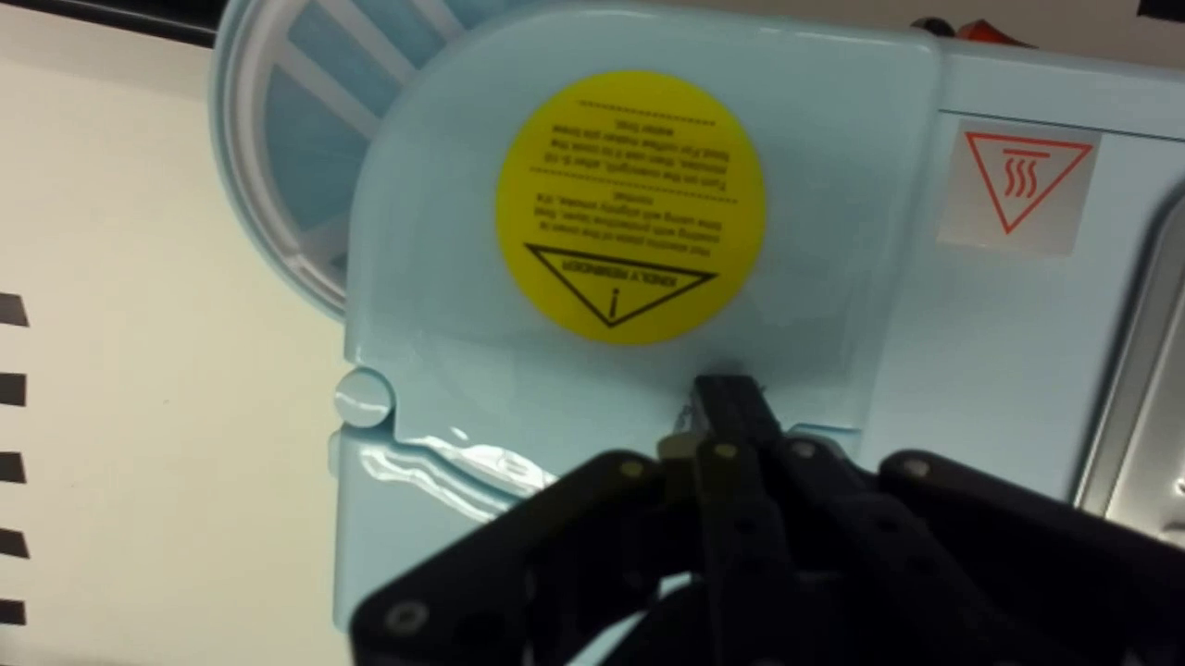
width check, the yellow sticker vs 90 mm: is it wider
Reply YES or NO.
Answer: NO
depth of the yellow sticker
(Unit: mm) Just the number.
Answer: 162
